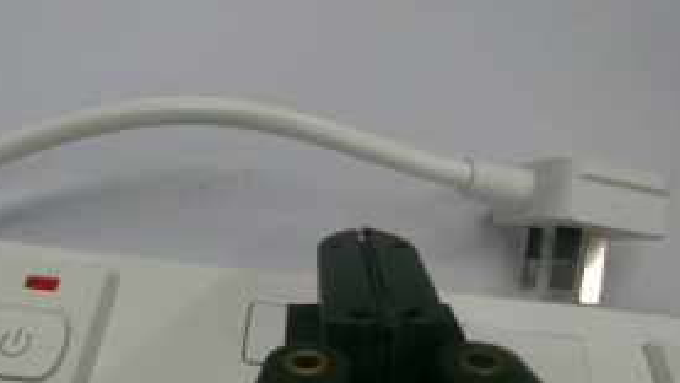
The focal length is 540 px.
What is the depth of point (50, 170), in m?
0.16
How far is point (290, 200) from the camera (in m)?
0.16
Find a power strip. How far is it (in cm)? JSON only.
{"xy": [92, 344], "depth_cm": 10.5}
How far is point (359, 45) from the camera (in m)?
0.21
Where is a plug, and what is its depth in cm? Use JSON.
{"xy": [595, 200], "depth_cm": 13.0}
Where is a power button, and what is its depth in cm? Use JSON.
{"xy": [18, 337], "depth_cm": 10.3}
